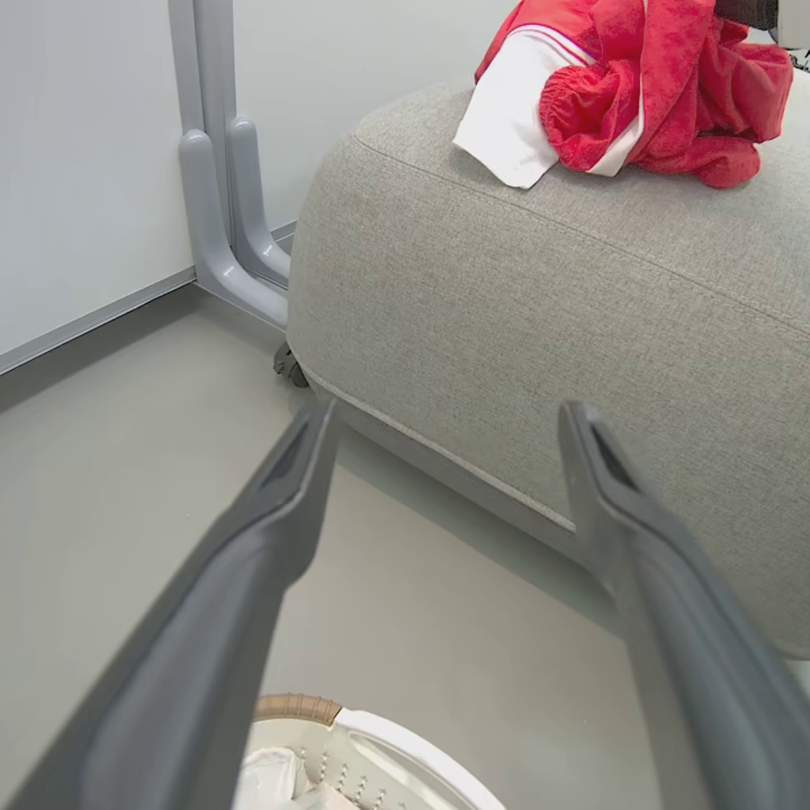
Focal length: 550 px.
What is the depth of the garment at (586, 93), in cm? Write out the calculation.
Actual span ≈ 20.1 cm
Opposite edges: (474, 93), (788, 93)
Apparent span = 788 - 474 = 314 px
Distance = focal length * actual span / apparent span = 550 * 20.1 / 314 = 35.2 cm
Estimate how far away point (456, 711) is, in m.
0.43
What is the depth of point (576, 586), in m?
0.54
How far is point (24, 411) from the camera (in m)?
0.56
